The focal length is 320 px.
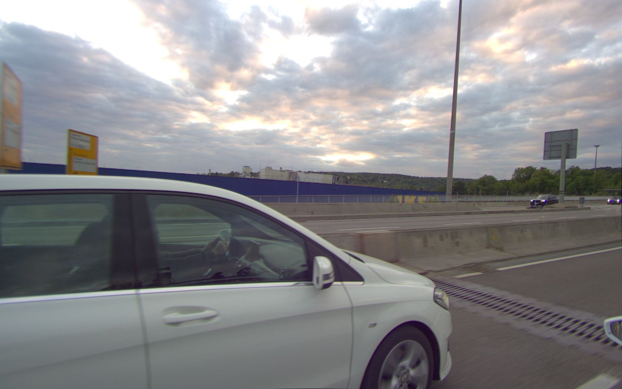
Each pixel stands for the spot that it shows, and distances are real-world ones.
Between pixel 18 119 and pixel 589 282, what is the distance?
62.0 feet

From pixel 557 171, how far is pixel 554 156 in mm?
1737

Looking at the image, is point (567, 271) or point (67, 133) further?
point (67, 133)

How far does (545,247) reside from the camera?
9.43 m

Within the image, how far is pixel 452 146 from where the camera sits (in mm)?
46640

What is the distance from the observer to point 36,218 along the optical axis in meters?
1.40

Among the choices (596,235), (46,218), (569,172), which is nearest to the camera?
(46,218)

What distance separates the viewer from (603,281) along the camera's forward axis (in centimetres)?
591

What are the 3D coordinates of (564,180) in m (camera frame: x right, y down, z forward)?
(26.95, -1.72, 34.21)

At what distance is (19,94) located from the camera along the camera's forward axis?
13.0 m

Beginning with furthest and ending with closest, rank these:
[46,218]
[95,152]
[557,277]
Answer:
[95,152]
[557,277]
[46,218]

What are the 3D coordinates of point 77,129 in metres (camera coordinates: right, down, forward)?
(-16.64, -4.58, 22.49)

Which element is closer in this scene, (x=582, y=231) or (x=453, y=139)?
(x=582, y=231)

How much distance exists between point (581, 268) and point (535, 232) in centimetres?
349

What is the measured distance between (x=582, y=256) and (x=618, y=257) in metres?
0.95

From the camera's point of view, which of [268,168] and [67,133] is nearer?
[67,133]

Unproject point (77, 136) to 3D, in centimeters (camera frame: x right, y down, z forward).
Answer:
(-1664, -407, 2252)

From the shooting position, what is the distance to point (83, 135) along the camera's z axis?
23.1 m

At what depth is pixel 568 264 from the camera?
7493 millimetres

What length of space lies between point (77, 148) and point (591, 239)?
29.3 m

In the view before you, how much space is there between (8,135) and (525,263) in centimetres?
1716

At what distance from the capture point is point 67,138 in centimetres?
2179

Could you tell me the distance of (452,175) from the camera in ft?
153
